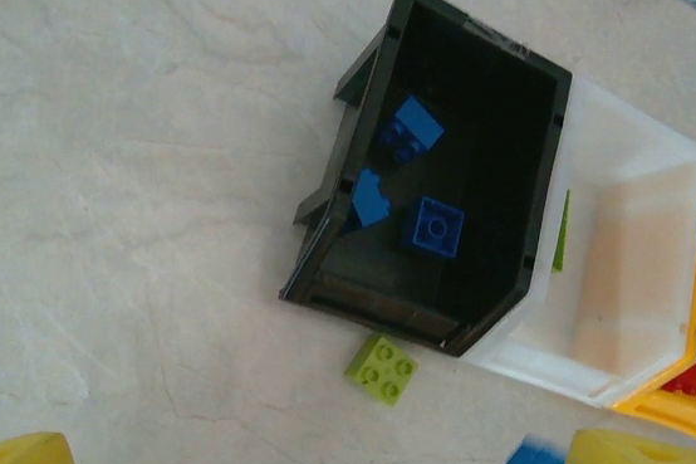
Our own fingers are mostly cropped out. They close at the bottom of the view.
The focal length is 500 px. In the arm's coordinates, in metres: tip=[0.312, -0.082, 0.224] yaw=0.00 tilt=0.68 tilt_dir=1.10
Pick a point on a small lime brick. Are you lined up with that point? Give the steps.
Small lime brick: pixel (381, 369)
Where the gripper would land, going straight down: (192, 380)
Error right in the picture ≈ 0.110 m
Error up in the picture ≈ 0.005 m
Picture right, in the arm's axes = (cos(yaw), sin(yaw)) = (cos(0.00), sin(0.00)) = (1.000, 0.000)
Picture up, in the arm's axes = (-sin(yaw), cos(yaw)) = (0.000, 1.000)
Move = error right × picture right + error up × picture up = 0.110 × (1.000, 0.000) + 0.005 × (0.000, 1.000) = (0.110, 0.005) m
Goal = tip + move = (0.312, -0.082) + (0.110, 0.005) = (0.422, -0.077) m
Length of the move = √(0.110² + 0.005²) = 0.110 m
Lined up (within 0.02 m)? 0.110 ≥ 0.02, so no
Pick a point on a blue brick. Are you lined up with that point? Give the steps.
Blue brick: pixel (435, 224)
Where the gripper would land, going straight down: (192, 380)
Error right in the picture ≈ 0.149 m
Error up in the picture ≈ 0.097 m
Picture right, in the arm's axes = (cos(yaw), sin(yaw)) = (cos(0.00), sin(0.00)) = (1.000, 0.000)
Picture up, in the arm's axes = (-sin(yaw), cos(yaw)) = (0.000, 1.000)
Move = error right × picture right + error up × picture up = 0.149 × (1.000, 0.000) + 0.097 × (0.000, 1.000) = (0.149, 0.097) m
Goal = tip + move = (0.312, -0.082) + (0.149, 0.097) = (0.461, 0.015) m
Length of the move = √(0.149² + 0.097²) = 0.178 m
Lined up (within 0.02 m)? 0.178 ≥ 0.02, so no
